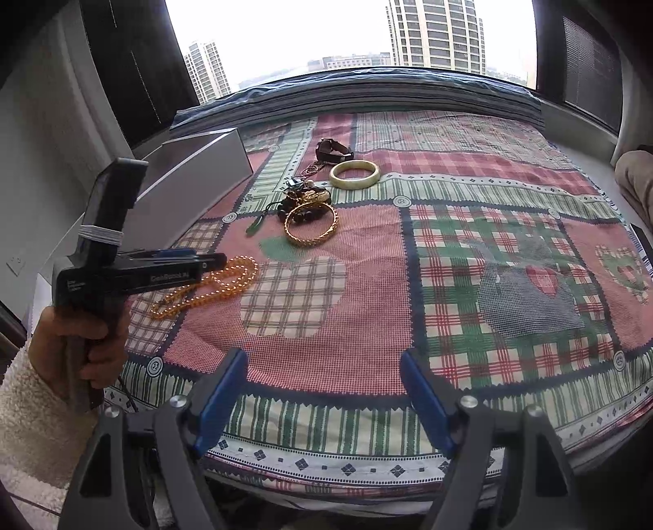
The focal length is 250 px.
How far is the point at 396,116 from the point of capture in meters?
0.502

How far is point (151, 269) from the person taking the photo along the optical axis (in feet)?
0.518

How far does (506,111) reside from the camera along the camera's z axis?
42.9 centimetres

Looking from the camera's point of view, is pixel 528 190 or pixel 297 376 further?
pixel 528 190

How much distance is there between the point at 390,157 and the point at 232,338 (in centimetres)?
35.9

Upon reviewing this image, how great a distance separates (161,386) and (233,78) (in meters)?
0.928

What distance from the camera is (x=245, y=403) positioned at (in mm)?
176

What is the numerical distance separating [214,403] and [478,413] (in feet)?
0.290

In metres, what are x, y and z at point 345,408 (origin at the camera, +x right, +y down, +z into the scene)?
(0.016, 0.091, 0.165)

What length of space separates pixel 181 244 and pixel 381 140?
404 millimetres

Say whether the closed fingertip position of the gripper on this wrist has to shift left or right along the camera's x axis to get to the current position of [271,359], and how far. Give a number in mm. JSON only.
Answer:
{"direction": "left", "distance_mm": 45}

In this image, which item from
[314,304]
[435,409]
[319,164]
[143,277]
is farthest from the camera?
[319,164]

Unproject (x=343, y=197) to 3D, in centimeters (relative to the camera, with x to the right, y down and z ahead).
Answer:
(2.8, -11.4, 32.6)

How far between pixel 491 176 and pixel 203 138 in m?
0.514

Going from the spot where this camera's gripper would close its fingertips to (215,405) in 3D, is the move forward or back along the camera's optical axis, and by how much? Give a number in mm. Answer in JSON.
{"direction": "back", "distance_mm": 55}

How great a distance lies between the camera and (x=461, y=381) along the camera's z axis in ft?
0.517

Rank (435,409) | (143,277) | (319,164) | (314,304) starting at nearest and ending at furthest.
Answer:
(435,409)
(143,277)
(314,304)
(319,164)

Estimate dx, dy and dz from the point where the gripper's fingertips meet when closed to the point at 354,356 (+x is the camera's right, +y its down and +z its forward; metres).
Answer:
(0.024, 0.022, 0.063)

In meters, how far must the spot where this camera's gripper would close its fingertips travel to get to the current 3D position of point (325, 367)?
0.070

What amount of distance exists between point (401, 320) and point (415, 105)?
0.608 metres

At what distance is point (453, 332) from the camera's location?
18.6 cm

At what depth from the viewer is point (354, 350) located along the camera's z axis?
19.5cm

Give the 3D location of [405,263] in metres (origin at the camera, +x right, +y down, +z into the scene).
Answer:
(0.079, -0.017, 0.232)

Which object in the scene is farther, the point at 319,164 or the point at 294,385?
the point at 319,164

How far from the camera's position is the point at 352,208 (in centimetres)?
30.6

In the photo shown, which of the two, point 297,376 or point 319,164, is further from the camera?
point 319,164

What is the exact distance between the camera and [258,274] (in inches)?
10.54
